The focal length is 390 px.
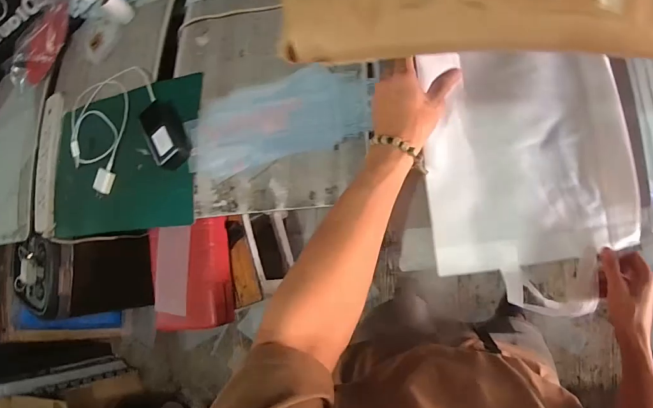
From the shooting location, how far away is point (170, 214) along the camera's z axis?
706mm

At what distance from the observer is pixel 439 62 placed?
490 millimetres

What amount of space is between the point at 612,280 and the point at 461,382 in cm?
23.1

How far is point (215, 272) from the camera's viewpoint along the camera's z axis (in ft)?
2.956

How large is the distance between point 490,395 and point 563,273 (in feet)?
0.720

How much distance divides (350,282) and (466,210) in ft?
0.636

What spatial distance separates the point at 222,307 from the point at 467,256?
24.81 inches

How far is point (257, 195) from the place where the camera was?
0.679m

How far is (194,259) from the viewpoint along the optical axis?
2.934 ft

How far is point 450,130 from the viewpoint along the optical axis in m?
0.493

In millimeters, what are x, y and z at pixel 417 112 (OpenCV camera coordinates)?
(98, -103, 425)

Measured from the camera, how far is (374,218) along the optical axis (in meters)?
0.406

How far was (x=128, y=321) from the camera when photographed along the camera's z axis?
1.467 m

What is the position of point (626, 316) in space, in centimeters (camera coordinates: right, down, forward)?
(34.8, 13.2, 35.0)

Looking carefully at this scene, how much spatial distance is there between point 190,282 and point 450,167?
67.6 centimetres

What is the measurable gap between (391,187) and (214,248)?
1.992ft

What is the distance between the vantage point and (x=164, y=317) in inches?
35.62

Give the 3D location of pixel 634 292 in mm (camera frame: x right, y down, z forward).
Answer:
(357, 102, 349)
